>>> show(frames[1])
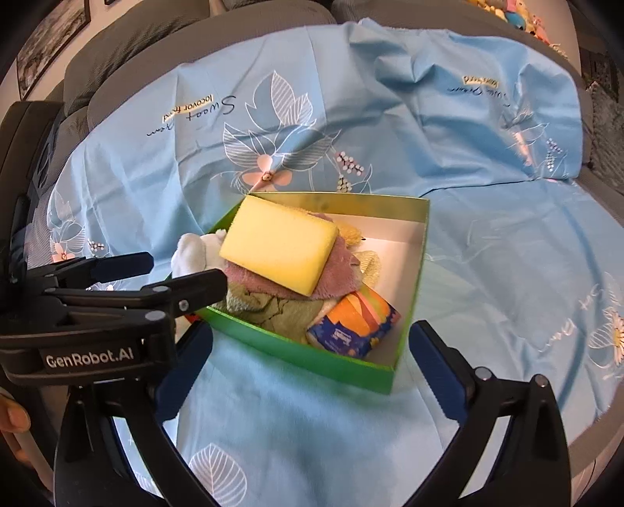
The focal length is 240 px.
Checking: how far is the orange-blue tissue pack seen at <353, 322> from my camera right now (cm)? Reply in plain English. That's 20 cm.
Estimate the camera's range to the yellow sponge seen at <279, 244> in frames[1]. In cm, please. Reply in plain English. 20 cm, roughly.
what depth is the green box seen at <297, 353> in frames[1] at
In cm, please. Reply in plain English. About 18 cm from the camera.
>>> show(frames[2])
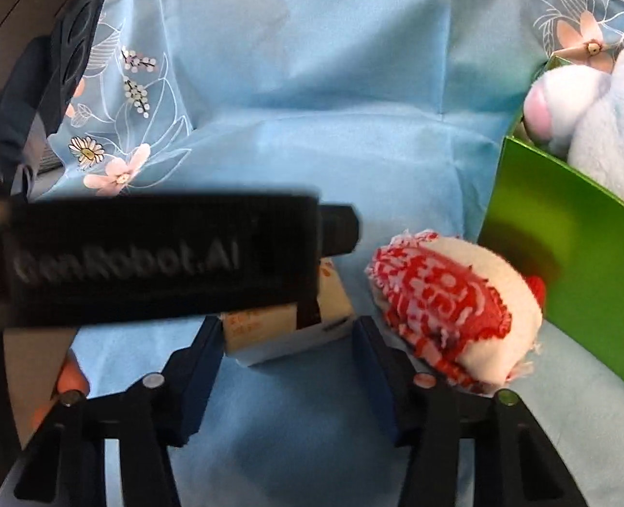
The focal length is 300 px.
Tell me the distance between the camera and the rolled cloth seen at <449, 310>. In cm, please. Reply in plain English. Looks like 9 cm.
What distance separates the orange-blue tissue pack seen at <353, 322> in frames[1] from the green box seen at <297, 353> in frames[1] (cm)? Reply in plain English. The distance is about 6 cm.
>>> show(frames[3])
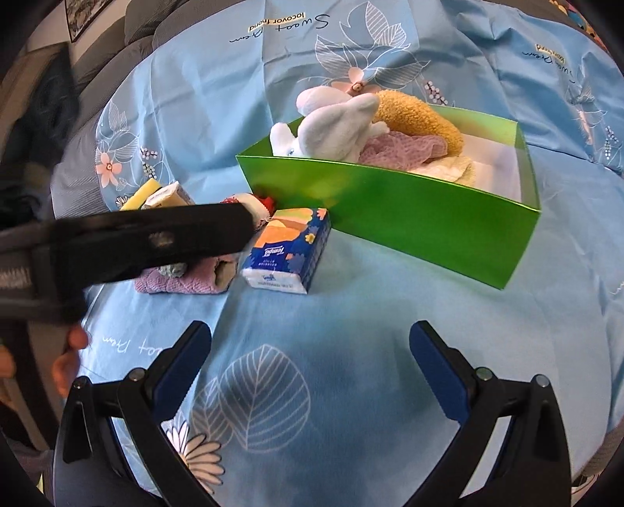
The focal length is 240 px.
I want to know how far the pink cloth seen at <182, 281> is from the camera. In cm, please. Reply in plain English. That's 20 cm.
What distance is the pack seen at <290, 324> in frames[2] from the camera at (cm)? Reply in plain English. 11 cm.
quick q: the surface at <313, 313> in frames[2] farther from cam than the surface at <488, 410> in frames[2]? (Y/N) Y.
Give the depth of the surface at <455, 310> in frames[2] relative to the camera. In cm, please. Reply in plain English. About 9 cm.
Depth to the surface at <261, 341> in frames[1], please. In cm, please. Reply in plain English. The surface at <261, 341> in frames[1] sits about 20 cm away.
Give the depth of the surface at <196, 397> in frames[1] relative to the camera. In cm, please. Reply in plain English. Approximately 21 cm.
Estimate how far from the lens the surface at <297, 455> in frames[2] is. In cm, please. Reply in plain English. Roughly 10 cm from the viewpoint.
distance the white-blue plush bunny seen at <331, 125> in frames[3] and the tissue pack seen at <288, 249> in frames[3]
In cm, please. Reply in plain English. I'd say 10 cm.
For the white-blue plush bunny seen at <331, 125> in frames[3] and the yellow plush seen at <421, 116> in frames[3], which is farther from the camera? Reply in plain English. My answer is the yellow plush.
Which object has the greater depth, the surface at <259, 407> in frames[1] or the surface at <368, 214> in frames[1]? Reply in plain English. The surface at <368, 214> in frames[1] is further.
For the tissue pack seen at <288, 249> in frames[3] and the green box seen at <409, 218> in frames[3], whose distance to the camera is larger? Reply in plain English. Probably the tissue pack.
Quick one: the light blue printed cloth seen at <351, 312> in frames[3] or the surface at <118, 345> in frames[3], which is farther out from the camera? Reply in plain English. The surface at <118, 345> in frames[3] is deeper.
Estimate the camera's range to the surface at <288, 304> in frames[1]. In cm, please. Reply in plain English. 21 cm.
